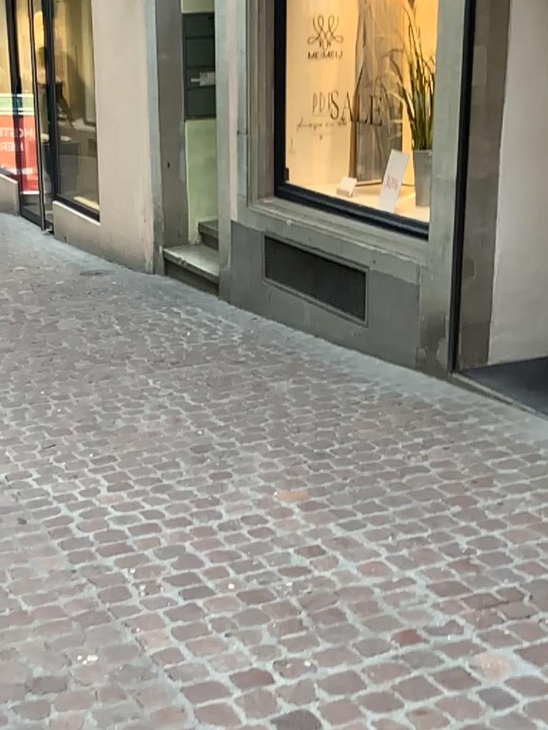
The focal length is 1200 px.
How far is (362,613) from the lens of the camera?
10.5 ft

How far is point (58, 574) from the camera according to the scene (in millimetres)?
3513

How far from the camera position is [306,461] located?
4.39m

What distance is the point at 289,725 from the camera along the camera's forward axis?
2.68m

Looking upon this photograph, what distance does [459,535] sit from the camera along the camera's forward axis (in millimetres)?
3694

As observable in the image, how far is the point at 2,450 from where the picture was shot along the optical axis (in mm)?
4577

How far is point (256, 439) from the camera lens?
15.2 ft

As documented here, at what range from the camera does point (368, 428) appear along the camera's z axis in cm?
472

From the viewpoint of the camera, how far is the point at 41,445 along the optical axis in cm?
464
